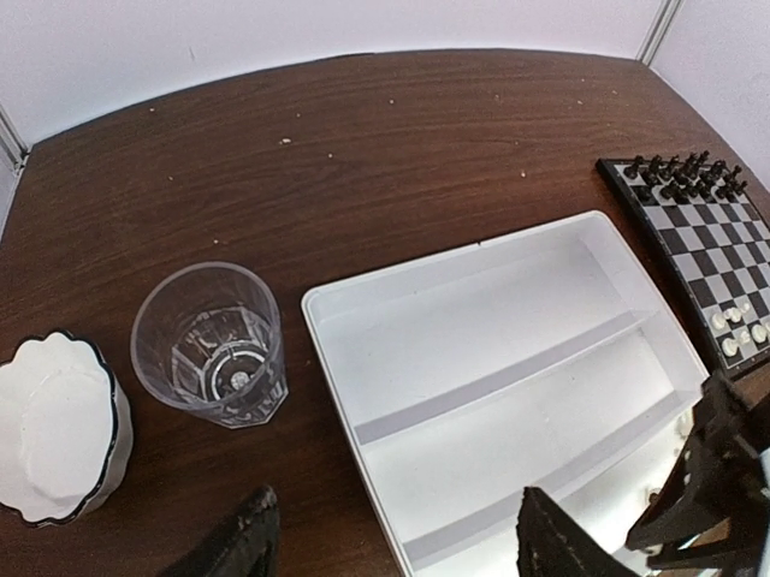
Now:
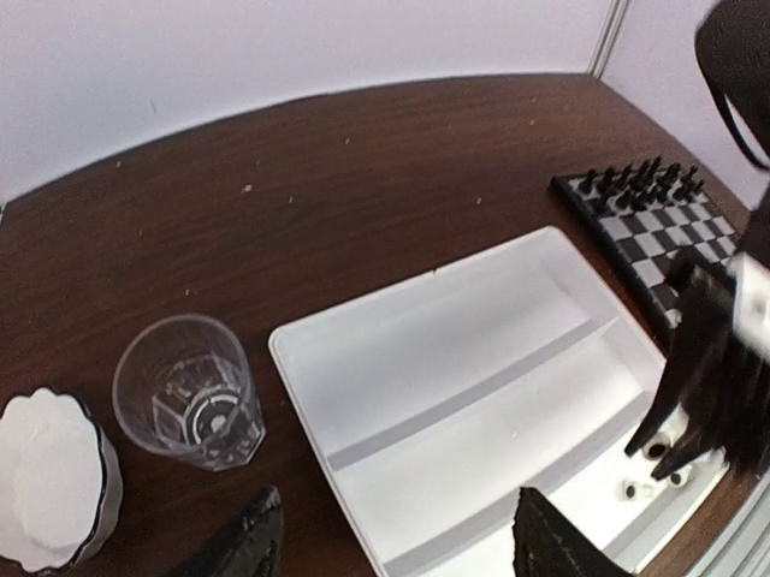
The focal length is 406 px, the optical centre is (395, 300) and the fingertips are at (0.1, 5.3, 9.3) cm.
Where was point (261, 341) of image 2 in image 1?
[294, 298]
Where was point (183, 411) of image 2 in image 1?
[203, 364]
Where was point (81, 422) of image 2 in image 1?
[94, 369]
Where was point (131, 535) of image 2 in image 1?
[138, 489]
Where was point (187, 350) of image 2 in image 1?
[213, 300]
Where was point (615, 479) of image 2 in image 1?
[640, 483]
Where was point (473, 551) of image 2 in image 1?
[494, 539]
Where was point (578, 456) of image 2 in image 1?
[608, 449]
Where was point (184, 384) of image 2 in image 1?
[207, 335]
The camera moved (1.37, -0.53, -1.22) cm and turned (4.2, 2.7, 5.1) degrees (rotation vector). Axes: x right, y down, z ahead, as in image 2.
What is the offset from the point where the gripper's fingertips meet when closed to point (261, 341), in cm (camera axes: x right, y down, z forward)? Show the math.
In image 1: (294, 298)
Lens distortion: too large to triangulate
Depth ≈ 31.2 cm
Right of the camera ≈ -10.7 cm
Down from the camera ≈ 3.3 cm
From the fingertips = (right, down, depth) - fingertips = (-10.7, 3.3, 31.2) - (0.1, 5.3, 9.3) = (-10.8, -2.0, 21.9) cm
Between the fingers? no
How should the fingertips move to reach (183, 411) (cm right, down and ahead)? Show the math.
In image 1: (203, 364)
Lens distortion: too large to triangulate
Depth ≈ 24.5 cm
Right of the camera ≈ -14.5 cm
Down from the camera ≈ 7.6 cm
From the fingertips = (right, down, depth) - fingertips = (-14.5, 7.6, 24.5) - (0.1, 5.3, 9.3) = (-14.6, 2.3, 15.2) cm
Between the fingers? no
